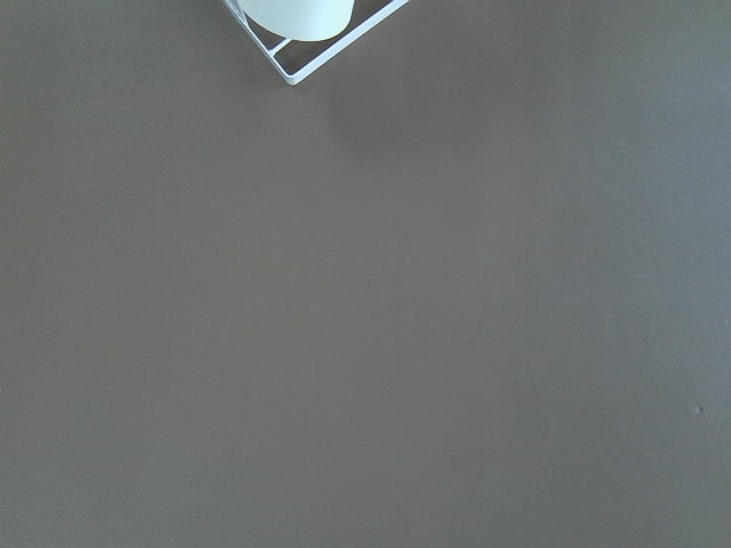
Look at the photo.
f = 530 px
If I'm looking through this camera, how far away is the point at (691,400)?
40.1 centimeters

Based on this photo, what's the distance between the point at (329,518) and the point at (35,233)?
30.1 centimeters

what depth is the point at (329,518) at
38.4 centimeters

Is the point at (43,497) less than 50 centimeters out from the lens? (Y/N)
Y

